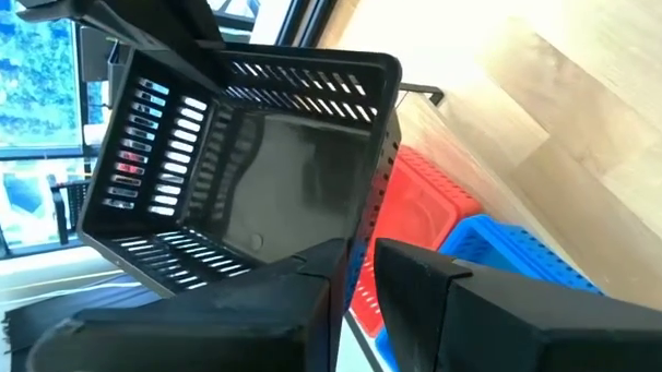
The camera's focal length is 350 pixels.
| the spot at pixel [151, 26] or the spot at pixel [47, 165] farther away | the spot at pixel [47, 165] |
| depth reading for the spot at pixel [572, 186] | 28.8 centimeters |
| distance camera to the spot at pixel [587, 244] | 28.0 centimeters |
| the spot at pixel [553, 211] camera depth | 29.7 centimeters |
